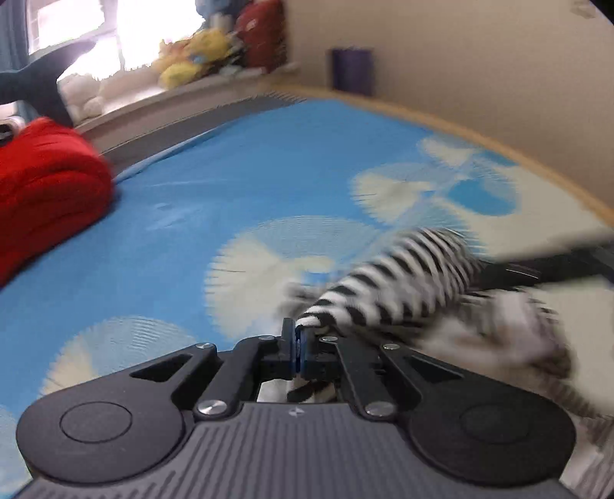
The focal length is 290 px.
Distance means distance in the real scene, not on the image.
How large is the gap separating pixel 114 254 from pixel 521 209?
0.831 m

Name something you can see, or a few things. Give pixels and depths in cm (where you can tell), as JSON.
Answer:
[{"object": "blue mat", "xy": [230, 184], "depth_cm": 59.5}, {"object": "purple container", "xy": [352, 71], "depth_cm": 107.1}, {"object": "folded red blanket", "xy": [42, 192]}, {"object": "small black-and-white striped garment", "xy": [399, 284]}]

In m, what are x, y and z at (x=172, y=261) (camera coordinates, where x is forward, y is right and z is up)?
(0.427, -0.205, -0.010)

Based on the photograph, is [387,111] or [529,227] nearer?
[529,227]

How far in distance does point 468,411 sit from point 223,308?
1.102ft

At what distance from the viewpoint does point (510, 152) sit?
634 mm

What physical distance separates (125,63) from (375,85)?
1.573 m

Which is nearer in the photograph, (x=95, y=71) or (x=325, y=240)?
(x=325, y=240)

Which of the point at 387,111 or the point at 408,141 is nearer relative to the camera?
the point at 408,141

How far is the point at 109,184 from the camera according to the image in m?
0.512

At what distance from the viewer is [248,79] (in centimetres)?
109.8

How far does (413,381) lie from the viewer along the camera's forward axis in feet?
0.229

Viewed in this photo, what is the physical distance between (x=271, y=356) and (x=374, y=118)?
93.9 cm

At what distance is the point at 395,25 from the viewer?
0.908 m

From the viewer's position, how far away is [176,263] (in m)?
0.425

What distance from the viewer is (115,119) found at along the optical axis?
0.820 meters

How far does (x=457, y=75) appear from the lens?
0.869 meters

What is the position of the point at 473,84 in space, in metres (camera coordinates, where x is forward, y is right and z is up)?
(0.841, 0.688, 0.686)
